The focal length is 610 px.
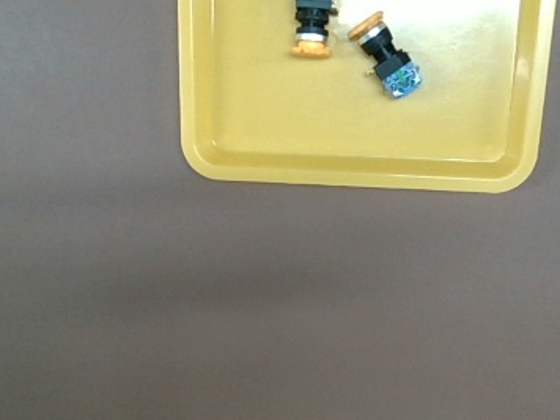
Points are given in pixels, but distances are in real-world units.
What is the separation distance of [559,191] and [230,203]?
0.322 meters

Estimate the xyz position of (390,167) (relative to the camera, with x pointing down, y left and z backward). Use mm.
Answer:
(-40, -106, -579)

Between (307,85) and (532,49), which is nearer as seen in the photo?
(532,49)

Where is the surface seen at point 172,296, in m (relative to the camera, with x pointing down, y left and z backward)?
(0.093, 0.114, -0.657)

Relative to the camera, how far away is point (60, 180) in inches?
25.52

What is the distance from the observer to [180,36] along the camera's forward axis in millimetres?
574

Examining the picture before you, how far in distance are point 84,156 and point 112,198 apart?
0.168ft

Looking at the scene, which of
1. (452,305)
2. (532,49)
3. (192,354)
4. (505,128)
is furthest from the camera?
(192,354)

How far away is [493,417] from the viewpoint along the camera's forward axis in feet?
2.061

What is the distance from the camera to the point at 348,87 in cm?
58.0

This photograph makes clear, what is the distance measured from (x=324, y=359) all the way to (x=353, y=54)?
1.032 ft

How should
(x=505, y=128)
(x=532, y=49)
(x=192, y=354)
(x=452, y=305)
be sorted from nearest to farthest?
(x=532, y=49)
(x=505, y=128)
(x=452, y=305)
(x=192, y=354)

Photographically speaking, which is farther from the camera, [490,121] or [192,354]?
[192,354]

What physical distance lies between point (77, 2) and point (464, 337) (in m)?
0.508

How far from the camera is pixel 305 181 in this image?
58.3 centimetres

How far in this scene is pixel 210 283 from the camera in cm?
64.7

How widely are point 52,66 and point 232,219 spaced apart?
23.3 cm

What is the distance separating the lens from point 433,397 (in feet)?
2.081

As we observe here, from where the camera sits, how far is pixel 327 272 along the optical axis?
623mm

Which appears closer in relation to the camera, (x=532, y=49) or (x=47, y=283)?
(x=532, y=49)

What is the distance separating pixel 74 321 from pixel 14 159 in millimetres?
185

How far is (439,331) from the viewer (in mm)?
617

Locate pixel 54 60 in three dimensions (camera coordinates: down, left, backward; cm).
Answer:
(-14.7, 22.3, -62.1)
